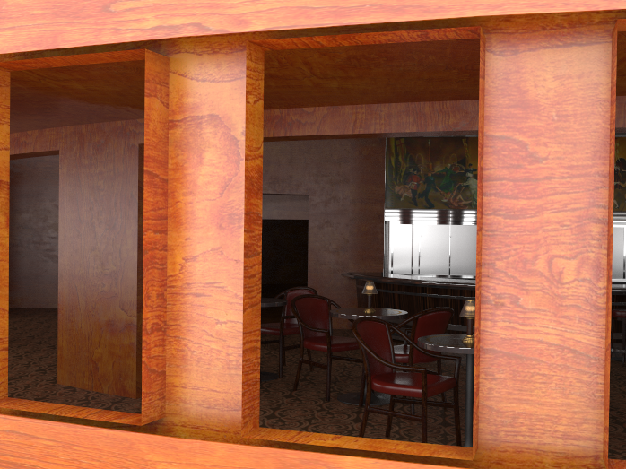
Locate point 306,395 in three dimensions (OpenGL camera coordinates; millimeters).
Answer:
(-55, -1345, -6646)

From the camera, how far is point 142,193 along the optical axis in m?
6.47

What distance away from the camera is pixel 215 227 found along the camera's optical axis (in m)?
3.12

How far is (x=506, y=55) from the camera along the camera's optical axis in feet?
9.00

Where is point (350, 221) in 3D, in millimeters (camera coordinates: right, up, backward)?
(681, 244, -14490)

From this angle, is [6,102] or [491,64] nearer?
[491,64]

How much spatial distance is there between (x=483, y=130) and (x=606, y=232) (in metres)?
0.54

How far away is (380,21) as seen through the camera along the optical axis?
266 cm

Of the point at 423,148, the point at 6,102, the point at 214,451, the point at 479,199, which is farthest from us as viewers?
the point at 423,148

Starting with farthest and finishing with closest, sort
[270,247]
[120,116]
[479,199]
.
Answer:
1. [270,247]
2. [120,116]
3. [479,199]

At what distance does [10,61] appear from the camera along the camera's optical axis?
334cm

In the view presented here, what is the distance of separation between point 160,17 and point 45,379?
510 centimetres

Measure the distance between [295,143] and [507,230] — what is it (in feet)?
39.1

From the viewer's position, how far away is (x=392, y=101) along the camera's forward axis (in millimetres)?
5345

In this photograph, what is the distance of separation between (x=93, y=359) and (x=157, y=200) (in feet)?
13.1

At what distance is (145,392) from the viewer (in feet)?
10.1

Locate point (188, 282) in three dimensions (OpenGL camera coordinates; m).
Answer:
(-0.49, -0.19, -3.16)

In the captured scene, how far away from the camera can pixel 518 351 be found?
273 centimetres

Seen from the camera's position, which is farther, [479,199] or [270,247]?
[270,247]

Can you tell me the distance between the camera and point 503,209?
108 inches

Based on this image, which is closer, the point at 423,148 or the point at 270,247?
the point at 423,148

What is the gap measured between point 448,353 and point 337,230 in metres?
3.74
